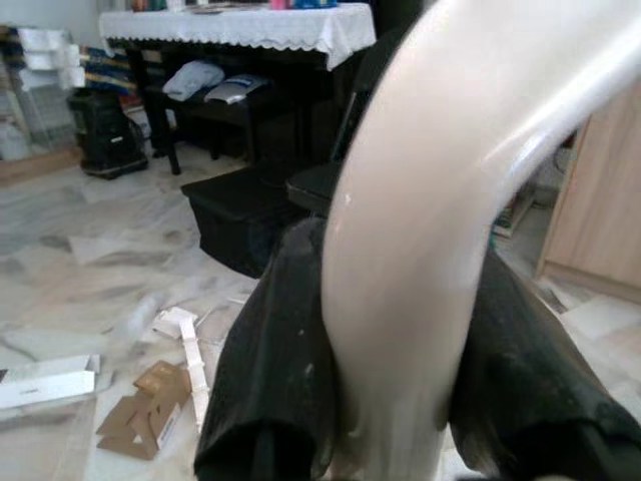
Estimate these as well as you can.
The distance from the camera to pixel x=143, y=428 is 863mm.
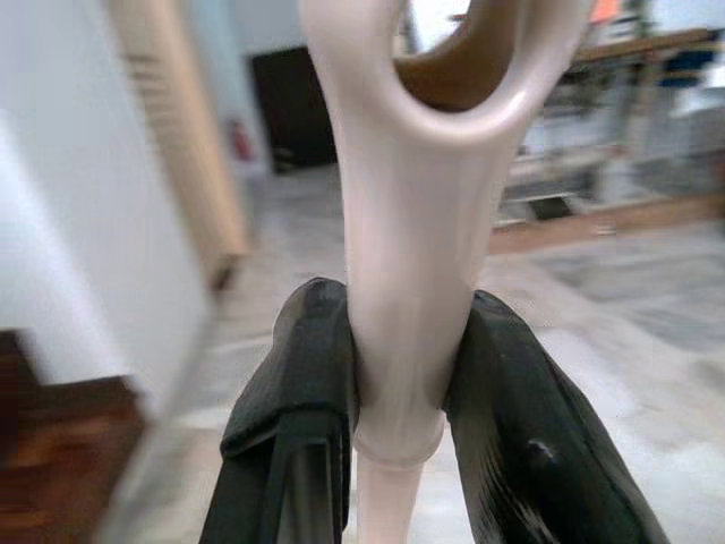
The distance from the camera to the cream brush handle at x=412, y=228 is 62mm.
